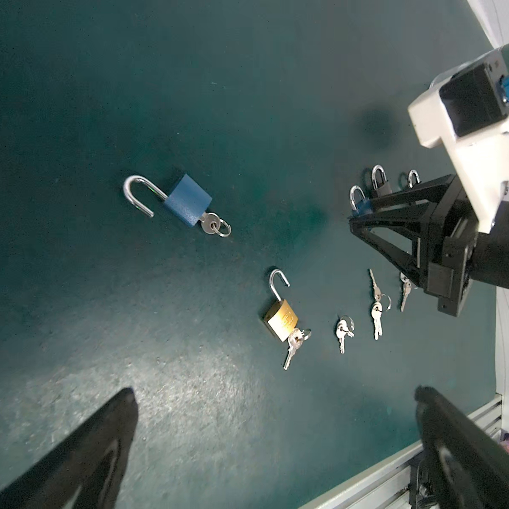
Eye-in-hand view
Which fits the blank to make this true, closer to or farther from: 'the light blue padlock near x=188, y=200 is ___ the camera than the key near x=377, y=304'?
Closer to
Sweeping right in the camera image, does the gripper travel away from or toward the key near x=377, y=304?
Toward
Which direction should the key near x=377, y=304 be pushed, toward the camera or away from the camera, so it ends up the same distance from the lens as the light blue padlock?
Toward the camera
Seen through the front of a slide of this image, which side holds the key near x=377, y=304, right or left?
Right
